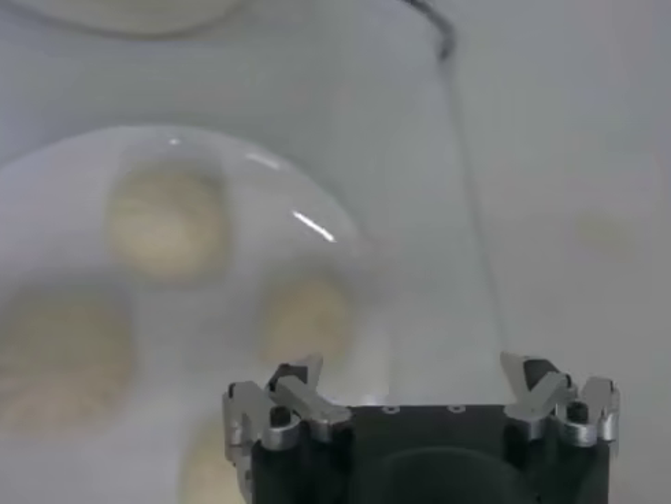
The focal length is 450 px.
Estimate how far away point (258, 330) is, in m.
0.358
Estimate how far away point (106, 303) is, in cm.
30.5
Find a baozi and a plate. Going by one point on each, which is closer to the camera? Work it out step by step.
Baozi: at (167, 219), depth ≈ 33.3 cm
Plate: at (32, 178), depth ≈ 28.5 cm
Comparison: 28.5 < 33.3
Closer: plate
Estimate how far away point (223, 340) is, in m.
0.343
